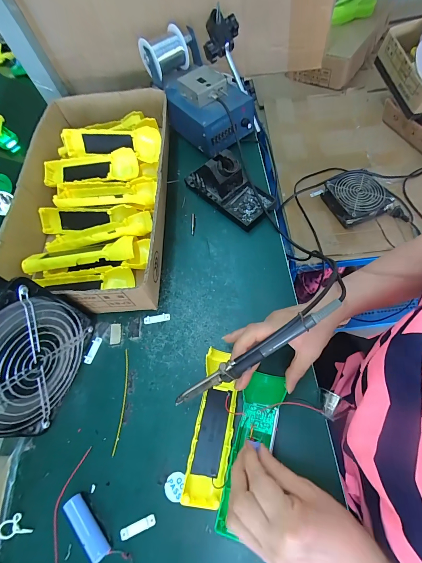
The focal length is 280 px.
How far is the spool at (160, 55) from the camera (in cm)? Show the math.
Edge pixels: (142, 61), (190, 38)
Real size across the line of sight ≈ 9.9 cm
Size in pixels = √((190 - 142)² + (61 - 38)²) = 53 px
Distance = focal length · real size / size in pixels = 280 · 9.9 / 53 = 52.3 cm
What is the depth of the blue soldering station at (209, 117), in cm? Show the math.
Edge pixels: (174, 77), (239, 139)
Real size across the line of sight ≈ 17.0 cm
Size in pixels = √((239 - 174)² + (139 - 77)²) = 90 px
Distance = focal length · real size / size in pixels = 280 · 17.0 / 90 = 52.9 cm
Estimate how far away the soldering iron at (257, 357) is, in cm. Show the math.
Edge pixels: (177, 405), (341, 300)
Real size across the line of sight ≈ 20.4 cm
Size in pixels = √((341 - 177)² + (405 - 300)²) = 195 px
Distance = focal length · real size / size in pixels = 280 · 20.4 / 195 = 29.3 cm
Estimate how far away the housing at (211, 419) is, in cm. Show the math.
Edge pixels: (227, 352), (199, 508)
Real size across the line of sight ≈ 18.5 cm
Size in pixels = √((227 - 199)² + (508 - 352)²) = 158 px
Distance = focal length · real size / size in pixels = 280 · 18.5 / 158 = 32.8 cm
